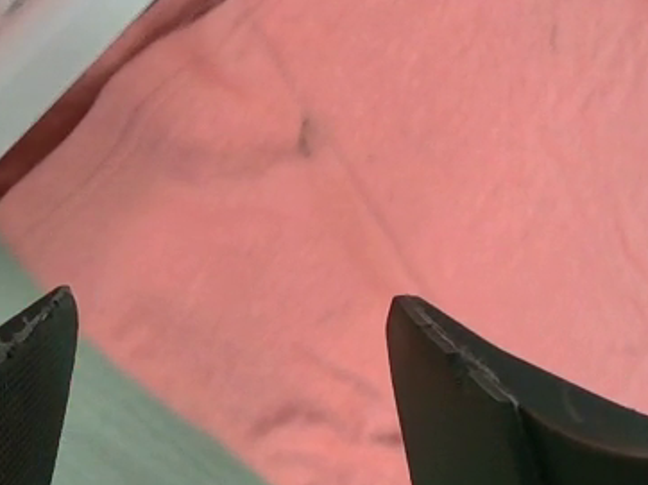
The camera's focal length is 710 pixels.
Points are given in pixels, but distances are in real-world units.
What's the distance between pixel (x=373, y=346) and pixel (x=328, y=56)? Use a full sentence.
The Euclidean distance from pixel (x=373, y=346) to pixel (x=328, y=56) measures 14 centimetres.

how far is pixel (x=140, y=99) from pixel (x=38, y=365) in real life
Use a full sentence.
Going straight from pixel (x=38, y=365) to pixel (x=140, y=99) covers 15 centimetres.

What distance separates pixel (x=140, y=99) from the camera? Use a full sentence.
Pixel (x=140, y=99) is at a depth of 25 centimetres.

How far away from the viewer does pixel (x=328, y=56) sit? Use a full sentence.
Along the camera's viewing axis, pixel (x=328, y=56) is 30 centimetres out.

Who is nearer to the camera, pixel (x=486, y=197) or pixel (x=172, y=45)? Use a full sentence.
Weighing pixel (x=486, y=197) against pixel (x=172, y=45) for camera distance, the nearer is pixel (x=172, y=45).

Tell me the distance from the viewpoint to pixel (x=38, y=365). Use a full sentence.
The depth at pixel (x=38, y=365) is 11 centimetres.

How far off is pixel (x=486, y=197) from pixel (x=172, y=45)? Use a full sentence.
The direct distance between pixel (x=172, y=45) and pixel (x=486, y=197) works out to 20 centimetres.

How far away does pixel (x=373, y=346) sit from the point where this was shot? Use a full sentence.
The depth of pixel (x=373, y=346) is 35 centimetres.

